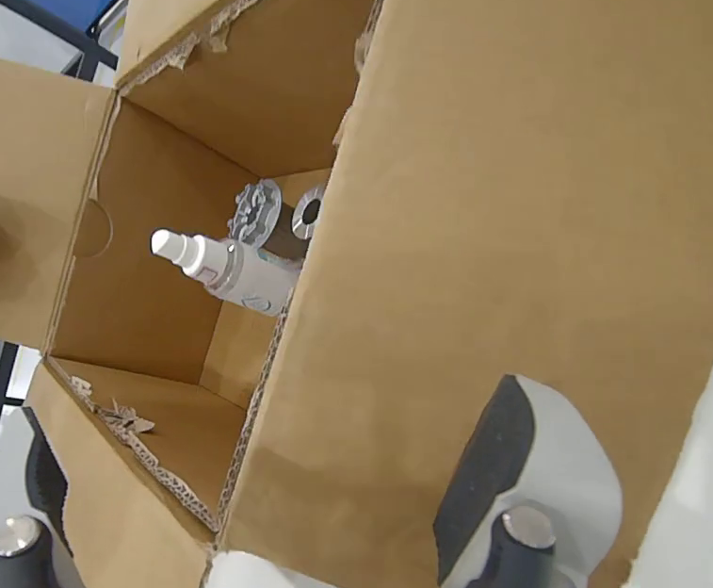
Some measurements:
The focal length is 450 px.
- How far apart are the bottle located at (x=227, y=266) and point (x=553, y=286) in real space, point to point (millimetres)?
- My estimate is 202 mm.
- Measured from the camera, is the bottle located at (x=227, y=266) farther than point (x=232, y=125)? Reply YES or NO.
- NO
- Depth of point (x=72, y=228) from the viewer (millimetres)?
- 368 mm.
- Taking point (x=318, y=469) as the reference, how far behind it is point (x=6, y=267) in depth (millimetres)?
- Around 201 mm deeper.
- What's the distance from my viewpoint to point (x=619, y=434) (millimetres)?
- Maybe 164 mm.
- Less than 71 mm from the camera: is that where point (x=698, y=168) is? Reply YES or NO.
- NO
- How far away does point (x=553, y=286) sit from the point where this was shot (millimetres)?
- Around 161 mm.
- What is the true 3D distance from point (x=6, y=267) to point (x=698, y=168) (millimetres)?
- That's roughly 449 mm.
